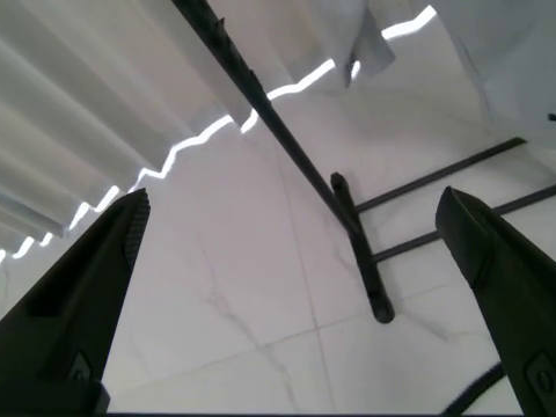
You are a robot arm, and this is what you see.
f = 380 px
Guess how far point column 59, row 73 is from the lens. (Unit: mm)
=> ~1078 millimeters
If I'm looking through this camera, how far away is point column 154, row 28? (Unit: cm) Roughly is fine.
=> ~104 centimeters
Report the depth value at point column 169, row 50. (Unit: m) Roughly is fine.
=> ~1.10 meters
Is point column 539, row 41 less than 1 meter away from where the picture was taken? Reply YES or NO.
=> YES
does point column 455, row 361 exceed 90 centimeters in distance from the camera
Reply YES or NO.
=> NO
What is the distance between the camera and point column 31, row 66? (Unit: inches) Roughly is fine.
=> ~41 inches
